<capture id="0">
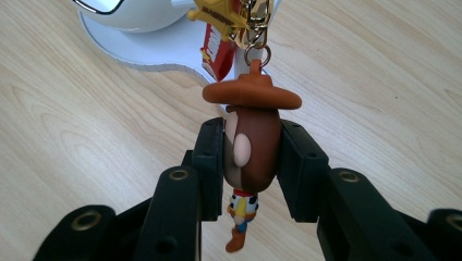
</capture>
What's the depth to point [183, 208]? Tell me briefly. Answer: 5.9 cm.
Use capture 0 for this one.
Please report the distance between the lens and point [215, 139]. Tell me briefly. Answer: 8.9 cm or so.
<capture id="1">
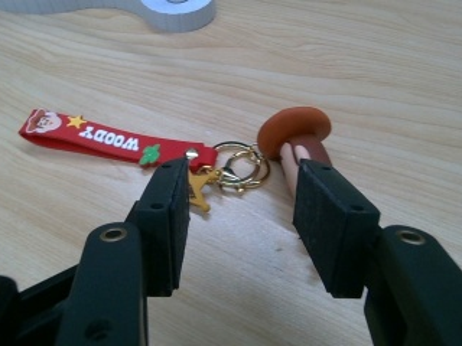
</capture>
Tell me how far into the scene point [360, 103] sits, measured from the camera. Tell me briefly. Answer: Maybe 20.2 cm.
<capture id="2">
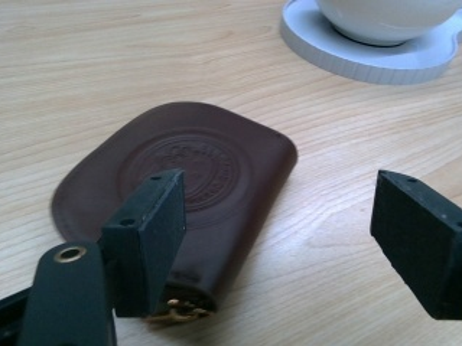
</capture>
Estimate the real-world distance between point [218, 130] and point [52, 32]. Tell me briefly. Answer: Roughly 21.6 cm in a straight line.
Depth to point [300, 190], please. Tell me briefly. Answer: Looks like 18.0 cm.
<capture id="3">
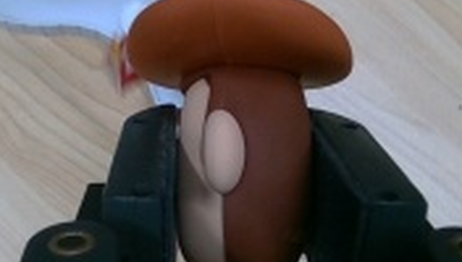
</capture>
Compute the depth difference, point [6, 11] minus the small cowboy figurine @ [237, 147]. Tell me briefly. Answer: By about 22.3 cm.
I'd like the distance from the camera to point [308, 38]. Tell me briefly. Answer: Around 9.1 cm.
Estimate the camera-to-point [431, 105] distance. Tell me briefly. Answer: It's about 35.0 cm away.
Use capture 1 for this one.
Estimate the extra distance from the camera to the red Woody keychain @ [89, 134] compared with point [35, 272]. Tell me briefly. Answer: by 3.3 cm
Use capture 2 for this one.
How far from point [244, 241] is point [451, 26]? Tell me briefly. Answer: roughly 33.6 cm
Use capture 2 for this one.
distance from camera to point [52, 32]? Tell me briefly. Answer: Estimated at 28.5 cm.
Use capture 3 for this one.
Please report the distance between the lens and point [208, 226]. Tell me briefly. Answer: Point [208, 226] sits about 8.7 cm away.
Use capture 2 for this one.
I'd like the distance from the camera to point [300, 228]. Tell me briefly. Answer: The depth is 16.4 cm.
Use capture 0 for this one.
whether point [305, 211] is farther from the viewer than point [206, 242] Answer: No
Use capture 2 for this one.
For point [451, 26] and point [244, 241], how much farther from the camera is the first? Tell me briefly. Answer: Point [451, 26] is 17.9 cm farther back.
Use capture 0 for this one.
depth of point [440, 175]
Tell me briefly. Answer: Somewhere near 23.0 cm.
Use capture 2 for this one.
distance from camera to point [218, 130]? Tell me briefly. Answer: 16.8 cm from the camera.
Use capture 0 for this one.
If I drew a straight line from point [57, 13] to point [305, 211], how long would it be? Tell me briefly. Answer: I'd say 32.8 cm.
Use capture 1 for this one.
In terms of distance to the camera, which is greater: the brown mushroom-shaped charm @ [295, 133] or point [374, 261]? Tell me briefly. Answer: The brown mushroom-shaped charm @ [295, 133] is the farther one.
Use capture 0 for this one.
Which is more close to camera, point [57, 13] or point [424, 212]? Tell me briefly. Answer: Point [424, 212] sits closer.
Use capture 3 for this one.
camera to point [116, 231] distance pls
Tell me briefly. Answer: 7.6 cm, roughly.
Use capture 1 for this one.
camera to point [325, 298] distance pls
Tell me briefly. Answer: I'd say 13.5 cm.
